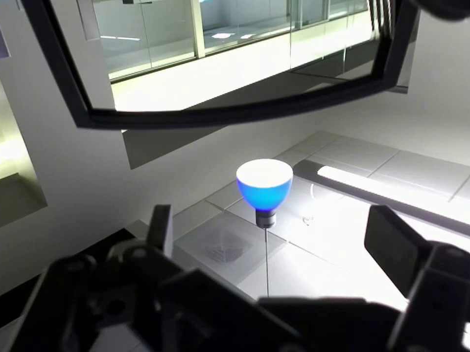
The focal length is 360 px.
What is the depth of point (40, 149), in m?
1.93
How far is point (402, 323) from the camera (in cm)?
7.6
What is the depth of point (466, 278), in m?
0.10
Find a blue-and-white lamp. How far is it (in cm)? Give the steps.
Location: (266, 174)
Opposite edges: (246, 200), (292, 178)
Span in the image = √((292 − 246)² + (200 − 178)²) = 51 px
True span ≈ 18.4 cm
Depth = focal length × true span ÷ span in the image = 360 × 18.4 ÷ 51 = 129.9 cm
